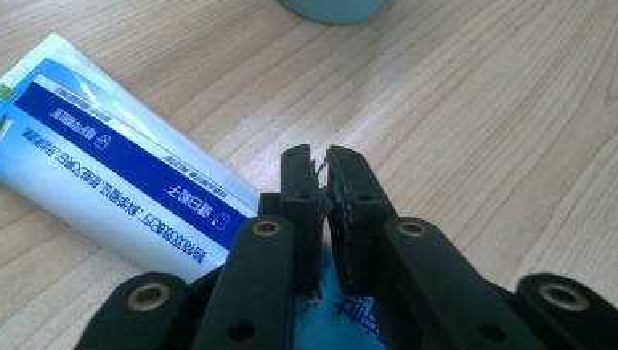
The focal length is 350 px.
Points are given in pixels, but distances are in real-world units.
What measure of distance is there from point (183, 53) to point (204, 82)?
1.8cm

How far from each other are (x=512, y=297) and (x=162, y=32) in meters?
0.162

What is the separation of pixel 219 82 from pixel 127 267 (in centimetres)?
8.2

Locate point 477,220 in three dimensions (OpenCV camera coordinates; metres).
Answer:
(0.068, 0.019, 0.143)

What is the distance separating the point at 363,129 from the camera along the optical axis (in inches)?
5.91

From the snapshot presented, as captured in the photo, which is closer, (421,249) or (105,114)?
(421,249)

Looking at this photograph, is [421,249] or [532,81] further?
[532,81]

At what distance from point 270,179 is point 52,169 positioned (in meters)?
0.072

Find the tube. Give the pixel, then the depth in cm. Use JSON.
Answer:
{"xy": [108, 158], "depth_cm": 10.5}

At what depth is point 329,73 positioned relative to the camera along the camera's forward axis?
0.159m

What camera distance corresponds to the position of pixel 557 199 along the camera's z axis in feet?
0.500

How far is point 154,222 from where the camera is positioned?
98mm

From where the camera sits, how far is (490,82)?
0.171 meters

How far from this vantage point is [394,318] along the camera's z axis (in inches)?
2.93

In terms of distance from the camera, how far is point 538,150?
0.161 metres

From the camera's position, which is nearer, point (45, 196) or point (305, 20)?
point (45, 196)

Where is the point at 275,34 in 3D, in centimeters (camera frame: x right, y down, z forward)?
(-1.6, -6.6, 16.3)

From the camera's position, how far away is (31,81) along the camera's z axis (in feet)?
0.369
